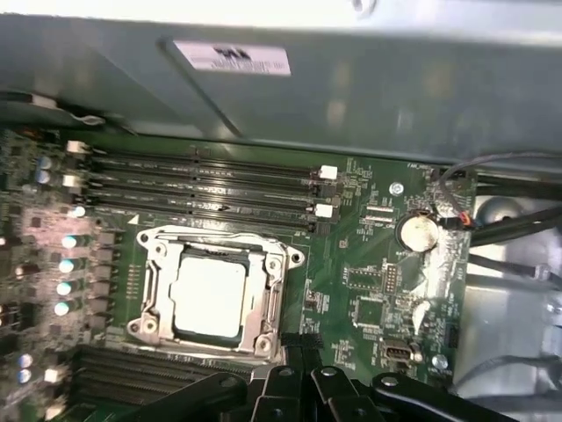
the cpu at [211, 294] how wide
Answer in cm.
4.4
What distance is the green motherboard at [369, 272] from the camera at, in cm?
20.2
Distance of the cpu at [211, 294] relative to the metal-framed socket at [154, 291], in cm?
3.6
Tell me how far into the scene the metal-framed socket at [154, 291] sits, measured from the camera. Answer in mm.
209
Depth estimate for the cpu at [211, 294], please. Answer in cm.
20.3
